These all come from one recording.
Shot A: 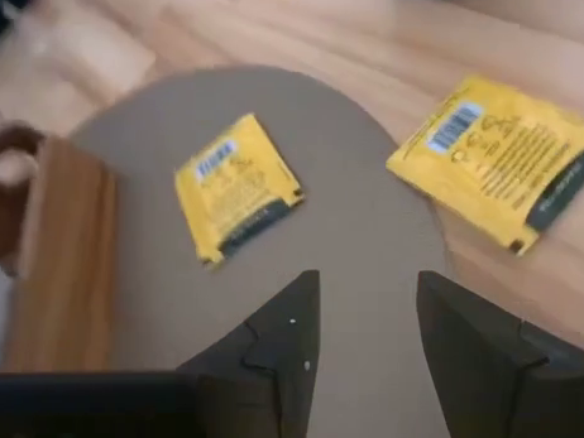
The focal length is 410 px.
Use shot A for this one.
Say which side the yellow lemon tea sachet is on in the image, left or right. Right.
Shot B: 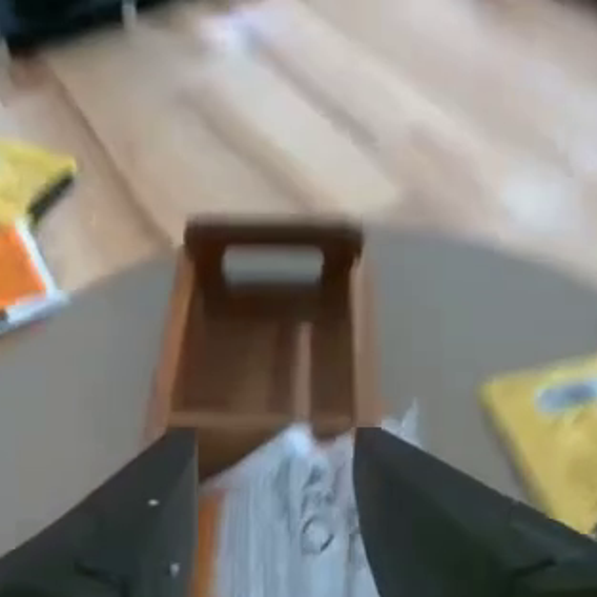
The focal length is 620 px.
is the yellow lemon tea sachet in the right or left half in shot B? Left.
